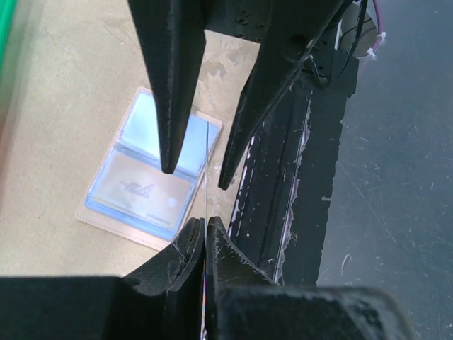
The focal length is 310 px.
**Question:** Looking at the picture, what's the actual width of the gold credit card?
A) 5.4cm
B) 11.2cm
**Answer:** A)

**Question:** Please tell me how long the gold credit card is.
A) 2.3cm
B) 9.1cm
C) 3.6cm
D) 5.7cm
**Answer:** B)

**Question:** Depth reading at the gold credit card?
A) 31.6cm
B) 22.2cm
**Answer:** A)

